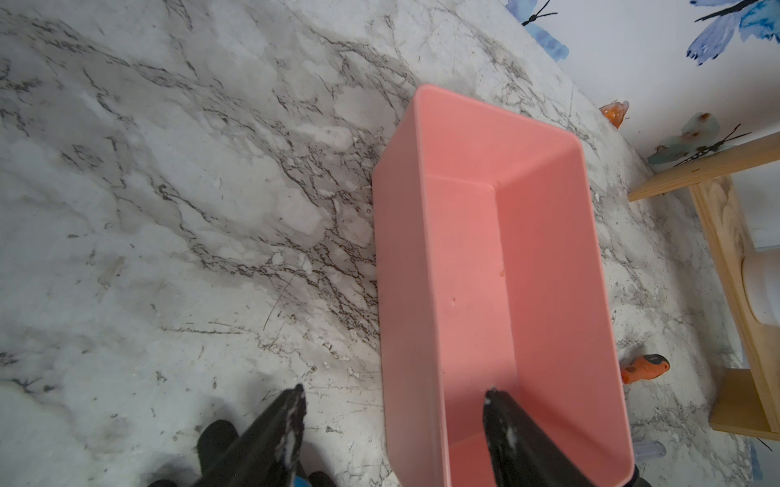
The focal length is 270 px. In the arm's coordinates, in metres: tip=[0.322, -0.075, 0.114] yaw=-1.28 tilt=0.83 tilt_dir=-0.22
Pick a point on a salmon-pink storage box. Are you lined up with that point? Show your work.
Salmon-pink storage box: at (494, 313)
Where the gripper would land if it went straight down: (322, 361)
Offset right in the picture ≈ 0.156 m
Offset up in the picture ≈ 0.030 m
Picture right, in the arm's axes = (cos(yaw), sin(yaw)) = (cos(-1.28), sin(-1.28)) = (0.287, -0.958)
Picture up, in the arm's axes = (-sin(yaw), cos(yaw)) = (0.958, 0.287)
Move = offset right × picture right + offset up × picture up = 0.156 × (0.287, -0.958) + 0.030 × (0.958, 0.287) = (0.074, -0.141) m
Target = tip + move = (0.322, -0.075) + (0.074, -0.141) = (0.396, -0.216) m
Length of the move = √(0.074² + (-0.141)²) = 0.159 m
Lined up (within 0.02 m)? 0.159 ≥ 0.02, so no
